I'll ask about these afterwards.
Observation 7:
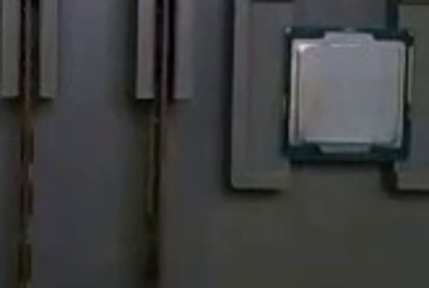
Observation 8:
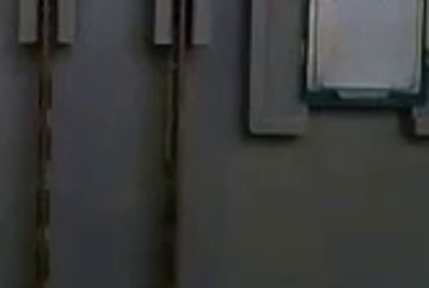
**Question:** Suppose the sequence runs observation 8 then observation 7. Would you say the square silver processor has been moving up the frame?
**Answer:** no

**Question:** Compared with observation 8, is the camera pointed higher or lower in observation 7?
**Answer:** higher

